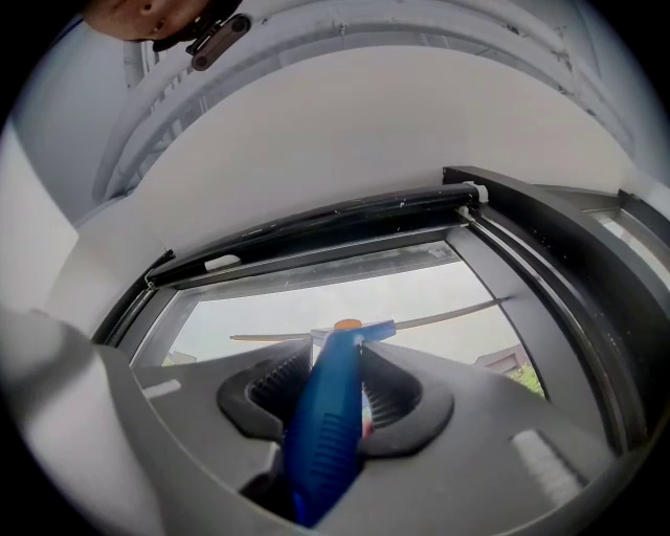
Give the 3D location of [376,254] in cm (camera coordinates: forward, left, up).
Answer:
(27.9, -7.0, 1.9)

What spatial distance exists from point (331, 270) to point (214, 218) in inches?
13.77

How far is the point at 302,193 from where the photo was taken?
12.31 inches

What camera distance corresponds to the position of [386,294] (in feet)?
0.653

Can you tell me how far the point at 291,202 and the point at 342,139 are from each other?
0.165m

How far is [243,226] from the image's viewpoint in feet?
1.186

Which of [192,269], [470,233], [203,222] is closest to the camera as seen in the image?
[470,233]

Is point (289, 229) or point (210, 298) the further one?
point (210, 298)

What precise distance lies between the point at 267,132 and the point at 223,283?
0.341m

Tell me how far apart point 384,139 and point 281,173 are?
8.37 inches

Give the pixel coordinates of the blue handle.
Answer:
(329, 425)

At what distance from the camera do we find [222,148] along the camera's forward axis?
242mm

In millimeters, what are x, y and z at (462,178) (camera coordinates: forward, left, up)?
(219, -224, 157)

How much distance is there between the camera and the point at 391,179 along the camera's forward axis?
29.0cm

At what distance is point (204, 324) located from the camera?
0.828 feet

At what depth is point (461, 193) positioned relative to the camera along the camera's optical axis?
0.170 metres

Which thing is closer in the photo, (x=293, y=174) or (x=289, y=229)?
(x=289, y=229)

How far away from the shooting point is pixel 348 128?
9.16 inches
